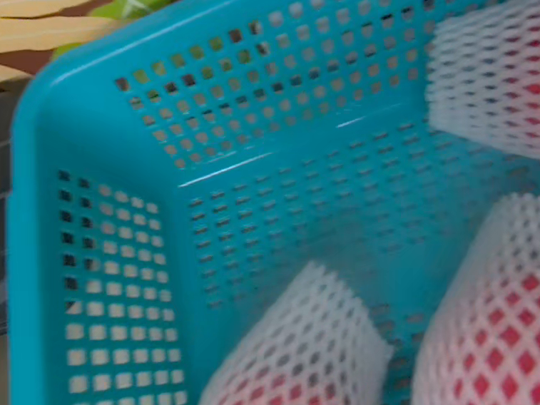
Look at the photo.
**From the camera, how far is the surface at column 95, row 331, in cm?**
22.5

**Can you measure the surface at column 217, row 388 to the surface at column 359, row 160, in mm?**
147

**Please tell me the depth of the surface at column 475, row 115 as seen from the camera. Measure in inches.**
9.6

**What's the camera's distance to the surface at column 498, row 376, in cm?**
18.0

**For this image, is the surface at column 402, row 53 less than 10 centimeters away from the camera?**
nope

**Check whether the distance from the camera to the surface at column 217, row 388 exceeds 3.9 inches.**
yep

